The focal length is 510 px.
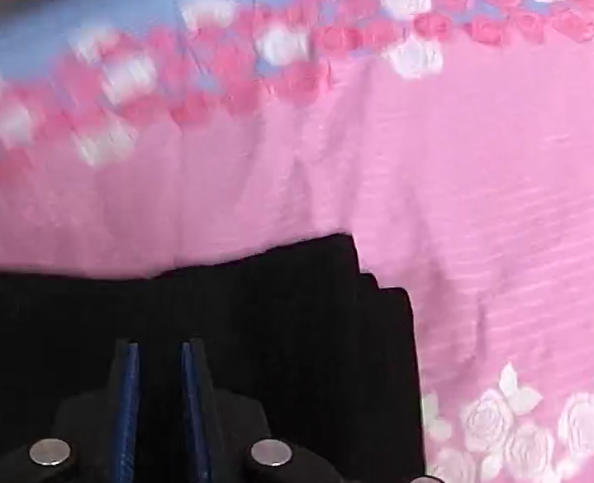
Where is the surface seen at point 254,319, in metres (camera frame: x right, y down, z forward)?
(-0.015, 0.028, 0.181)

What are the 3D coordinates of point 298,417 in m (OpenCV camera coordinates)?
(0.003, 0.056, 0.159)

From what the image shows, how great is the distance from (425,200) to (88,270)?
6.83 inches

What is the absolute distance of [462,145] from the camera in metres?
0.25

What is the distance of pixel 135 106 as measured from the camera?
1.032 ft

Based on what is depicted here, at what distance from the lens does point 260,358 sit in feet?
0.56

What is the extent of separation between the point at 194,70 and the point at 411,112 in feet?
0.48

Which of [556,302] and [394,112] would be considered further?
[394,112]

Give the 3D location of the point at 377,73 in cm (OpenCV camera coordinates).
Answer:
(4.9, -9.4, 28.1)

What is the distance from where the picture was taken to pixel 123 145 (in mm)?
297

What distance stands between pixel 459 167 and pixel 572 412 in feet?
0.41

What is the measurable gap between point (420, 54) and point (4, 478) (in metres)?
0.29

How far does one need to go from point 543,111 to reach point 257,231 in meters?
0.17

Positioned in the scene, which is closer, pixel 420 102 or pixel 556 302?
pixel 556 302

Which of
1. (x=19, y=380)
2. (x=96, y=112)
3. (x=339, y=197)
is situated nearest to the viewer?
(x=19, y=380)

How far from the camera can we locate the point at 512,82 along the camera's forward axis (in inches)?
10.21

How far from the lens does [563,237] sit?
0.21 meters

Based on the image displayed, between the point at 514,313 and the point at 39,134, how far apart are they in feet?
1.04

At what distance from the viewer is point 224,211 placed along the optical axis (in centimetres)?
25.7

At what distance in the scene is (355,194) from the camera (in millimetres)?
246

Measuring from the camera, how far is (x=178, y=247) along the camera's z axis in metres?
0.25

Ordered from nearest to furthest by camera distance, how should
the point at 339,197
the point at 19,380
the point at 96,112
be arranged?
the point at 19,380, the point at 339,197, the point at 96,112

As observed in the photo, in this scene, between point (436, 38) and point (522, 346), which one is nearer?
point (522, 346)
